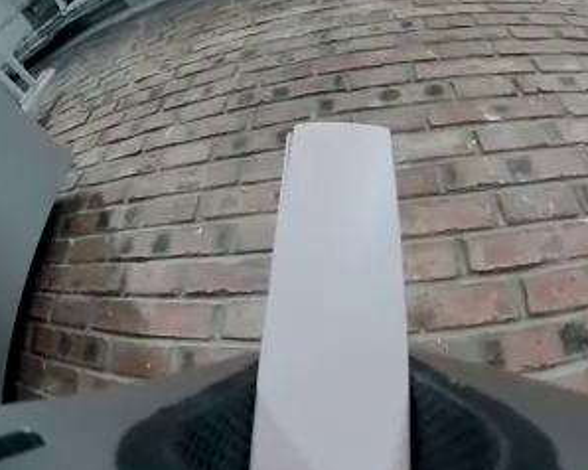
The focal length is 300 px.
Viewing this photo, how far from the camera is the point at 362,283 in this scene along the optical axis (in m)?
0.094

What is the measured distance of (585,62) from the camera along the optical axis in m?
0.362

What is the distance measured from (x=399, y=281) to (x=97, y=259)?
0.556m

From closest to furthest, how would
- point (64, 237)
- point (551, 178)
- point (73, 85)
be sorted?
point (551, 178), point (64, 237), point (73, 85)

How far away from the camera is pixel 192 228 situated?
45.7 cm

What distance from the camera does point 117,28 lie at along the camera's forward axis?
110.3cm

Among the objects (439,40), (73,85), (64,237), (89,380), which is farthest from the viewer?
(73,85)

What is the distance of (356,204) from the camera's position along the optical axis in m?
0.102

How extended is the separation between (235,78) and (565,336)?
0.721 metres

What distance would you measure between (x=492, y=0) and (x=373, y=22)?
32.4 centimetres

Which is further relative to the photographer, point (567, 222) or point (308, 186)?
point (567, 222)

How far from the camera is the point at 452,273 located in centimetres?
31.7

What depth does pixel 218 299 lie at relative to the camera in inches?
15.55

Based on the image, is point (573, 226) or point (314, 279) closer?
point (314, 279)

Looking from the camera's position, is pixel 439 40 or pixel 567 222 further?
pixel 439 40

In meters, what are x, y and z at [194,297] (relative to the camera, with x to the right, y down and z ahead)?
(-0.137, 0.086, 0.407)

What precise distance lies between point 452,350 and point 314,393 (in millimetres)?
271

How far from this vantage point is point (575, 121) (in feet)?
1.084

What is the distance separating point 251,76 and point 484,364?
2.117ft

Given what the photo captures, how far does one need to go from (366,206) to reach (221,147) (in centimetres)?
46.4

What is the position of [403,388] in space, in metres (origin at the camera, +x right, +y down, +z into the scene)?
(0.032, 0.047, 0.082)

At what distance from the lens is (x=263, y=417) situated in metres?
0.084

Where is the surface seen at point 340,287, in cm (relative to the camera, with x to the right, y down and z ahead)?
(1.4, 1.7, 9.3)
